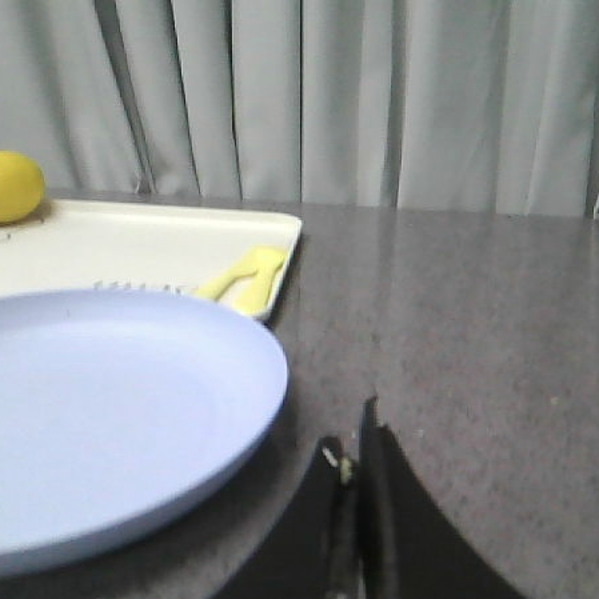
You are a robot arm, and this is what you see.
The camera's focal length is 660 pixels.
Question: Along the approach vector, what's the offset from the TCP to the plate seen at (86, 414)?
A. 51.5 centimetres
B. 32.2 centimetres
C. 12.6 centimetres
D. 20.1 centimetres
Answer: D.

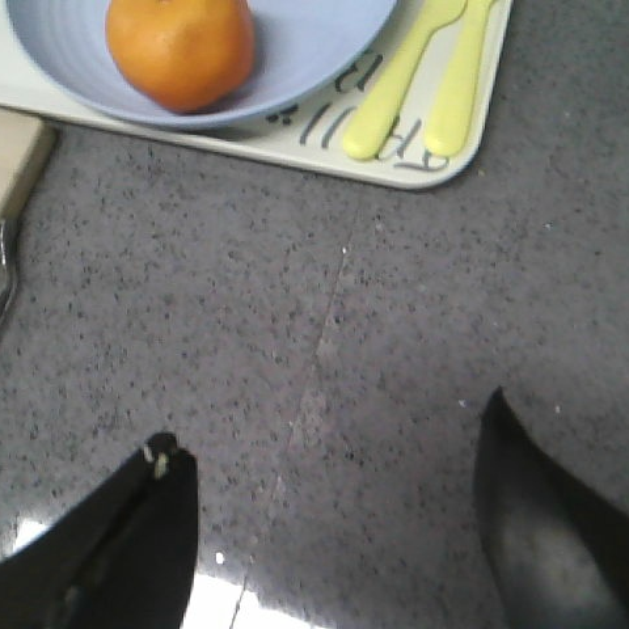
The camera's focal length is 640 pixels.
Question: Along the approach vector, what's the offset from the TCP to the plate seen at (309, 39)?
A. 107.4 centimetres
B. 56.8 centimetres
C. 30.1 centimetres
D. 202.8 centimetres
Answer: C.

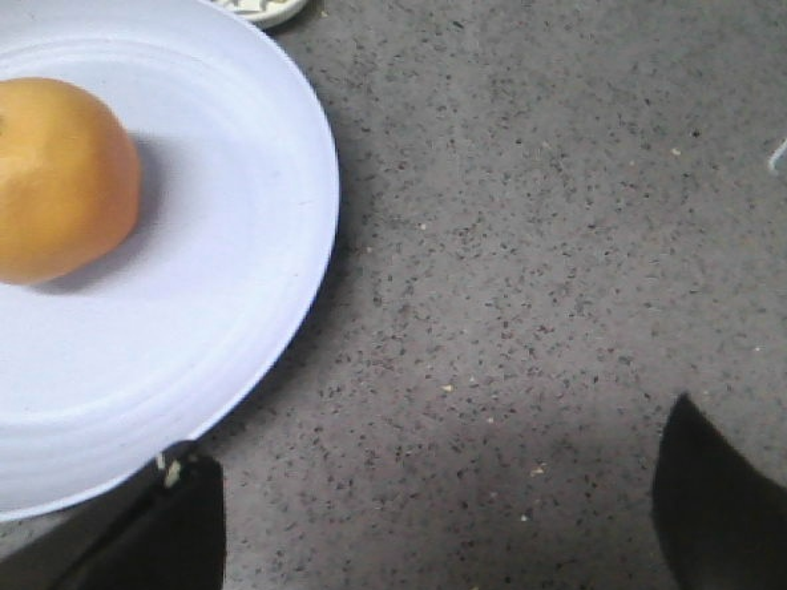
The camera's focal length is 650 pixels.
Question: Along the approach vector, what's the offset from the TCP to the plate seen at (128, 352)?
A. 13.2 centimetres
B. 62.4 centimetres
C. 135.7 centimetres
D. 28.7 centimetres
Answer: A.

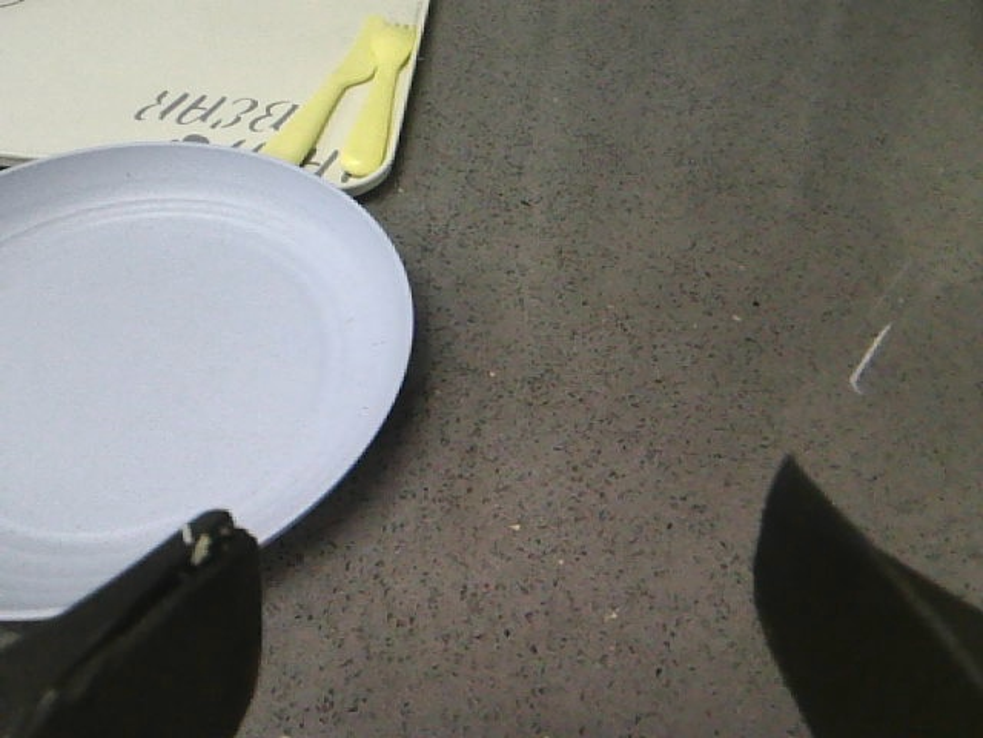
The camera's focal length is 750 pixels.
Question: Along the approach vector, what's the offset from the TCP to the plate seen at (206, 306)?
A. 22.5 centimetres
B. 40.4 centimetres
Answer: A.

